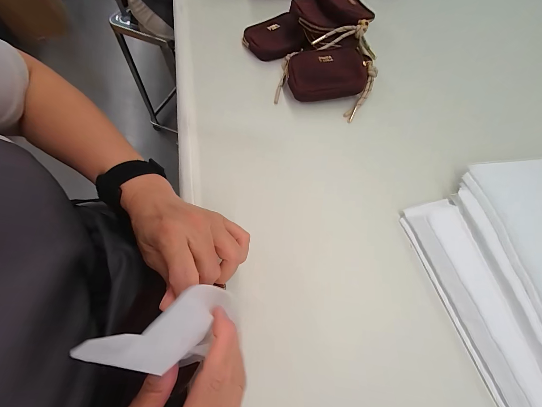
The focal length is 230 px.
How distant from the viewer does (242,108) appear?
1.212ft

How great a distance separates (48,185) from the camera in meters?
0.196

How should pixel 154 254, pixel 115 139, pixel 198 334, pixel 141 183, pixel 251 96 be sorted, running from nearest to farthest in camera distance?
pixel 198 334
pixel 154 254
pixel 141 183
pixel 115 139
pixel 251 96

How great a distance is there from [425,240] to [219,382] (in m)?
0.262

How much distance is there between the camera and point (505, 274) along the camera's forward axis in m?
0.255

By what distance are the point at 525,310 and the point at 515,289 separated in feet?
0.064

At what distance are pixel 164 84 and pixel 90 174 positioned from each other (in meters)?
1.501

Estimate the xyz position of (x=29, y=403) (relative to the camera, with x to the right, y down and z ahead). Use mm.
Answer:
(-142, 118, 137)

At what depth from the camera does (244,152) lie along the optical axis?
362mm

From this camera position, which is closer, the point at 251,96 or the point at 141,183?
the point at 141,183

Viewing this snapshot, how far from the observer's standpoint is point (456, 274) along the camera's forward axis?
0.261 meters

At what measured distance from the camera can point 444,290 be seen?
259 mm

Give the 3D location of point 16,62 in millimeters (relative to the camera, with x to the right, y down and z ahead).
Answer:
(-254, -140, 232)

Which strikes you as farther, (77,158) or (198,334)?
(77,158)

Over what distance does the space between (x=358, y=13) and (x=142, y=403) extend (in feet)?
1.855

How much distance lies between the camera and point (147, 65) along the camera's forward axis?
141.3cm

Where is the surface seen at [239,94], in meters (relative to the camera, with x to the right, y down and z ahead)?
(-0.052, -0.178, 0.381)

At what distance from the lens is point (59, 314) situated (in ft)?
0.529

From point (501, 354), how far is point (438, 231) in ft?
0.419

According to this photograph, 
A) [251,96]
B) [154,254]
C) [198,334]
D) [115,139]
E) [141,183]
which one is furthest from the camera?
[251,96]

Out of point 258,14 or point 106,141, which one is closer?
point 106,141

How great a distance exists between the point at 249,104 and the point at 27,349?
1.169ft

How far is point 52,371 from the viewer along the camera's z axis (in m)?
0.152
